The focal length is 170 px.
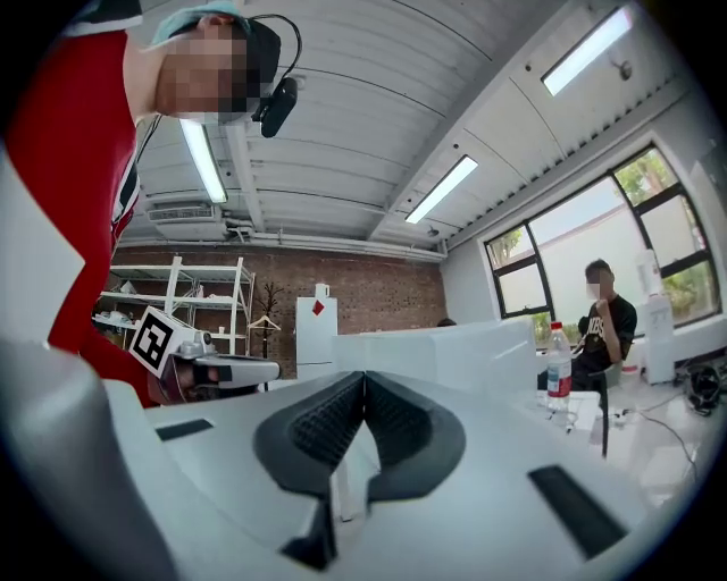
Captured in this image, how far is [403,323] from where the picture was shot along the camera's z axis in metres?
3.110

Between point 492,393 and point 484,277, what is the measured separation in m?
3.309

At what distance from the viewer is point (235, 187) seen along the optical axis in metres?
1.767

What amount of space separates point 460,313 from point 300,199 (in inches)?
137.80

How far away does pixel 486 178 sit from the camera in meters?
1.815

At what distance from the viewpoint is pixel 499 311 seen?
2.586 metres

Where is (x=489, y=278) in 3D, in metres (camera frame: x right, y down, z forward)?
(2.247, -0.171, 2.697)

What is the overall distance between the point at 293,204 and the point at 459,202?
99.83 inches

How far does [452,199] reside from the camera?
2.265 m

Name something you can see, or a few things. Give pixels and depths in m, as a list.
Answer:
- microwave [467, 345]: 0.155 m

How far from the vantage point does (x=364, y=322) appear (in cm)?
287.8

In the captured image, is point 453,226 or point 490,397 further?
point 453,226

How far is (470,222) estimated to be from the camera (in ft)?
9.319

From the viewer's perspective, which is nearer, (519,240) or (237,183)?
(237,183)

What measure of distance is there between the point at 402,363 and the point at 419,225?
124.61 inches

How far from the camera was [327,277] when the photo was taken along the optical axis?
2880 millimetres

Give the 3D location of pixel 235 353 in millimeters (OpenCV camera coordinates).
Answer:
(-1891, 964, 2084)

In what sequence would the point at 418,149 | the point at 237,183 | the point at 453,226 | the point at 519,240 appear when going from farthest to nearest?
the point at 453,226 → the point at 519,240 → the point at 237,183 → the point at 418,149
